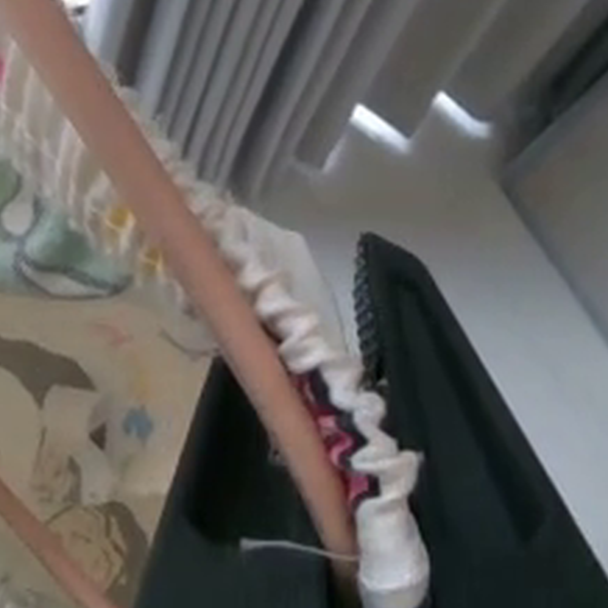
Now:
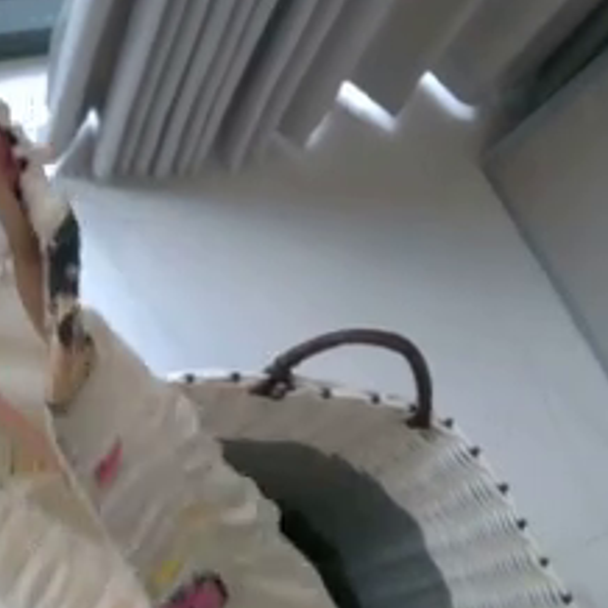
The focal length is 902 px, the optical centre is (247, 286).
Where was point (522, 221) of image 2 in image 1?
[544, 237]
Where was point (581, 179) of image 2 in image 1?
[602, 192]
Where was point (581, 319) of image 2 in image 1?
out of view
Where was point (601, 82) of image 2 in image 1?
out of view
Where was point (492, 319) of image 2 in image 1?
[519, 337]
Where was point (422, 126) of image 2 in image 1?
[437, 146]
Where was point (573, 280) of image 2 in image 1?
[599, 294]
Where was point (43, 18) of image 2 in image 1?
hidden
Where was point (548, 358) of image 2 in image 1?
[578, 374]
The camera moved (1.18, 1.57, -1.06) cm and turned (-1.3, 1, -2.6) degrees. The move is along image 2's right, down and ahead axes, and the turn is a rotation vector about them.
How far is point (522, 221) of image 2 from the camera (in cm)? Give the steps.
Match in image 1: (544, 237)
Lens distortion: small
With the camera's turn undone = (544, 237) rotated by (1.3, -1, 2.6) degrees = (529, 230)
Disparity in y = 230 − 221 = 9 px, too small to triangulate
Estimated depth ≈ 169.7 cm
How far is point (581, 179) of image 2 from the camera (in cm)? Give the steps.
Match in image 1: (602, 192)
Lens distortion: small
With the camera's turn undone = (602, 192) rotated by (1.3, -1, 2.6) degrees = (589, 188)
Disparity in y = 188 − 179 = 9 px, too small to triangulate
Estimated depth ≈ 159.0 cm
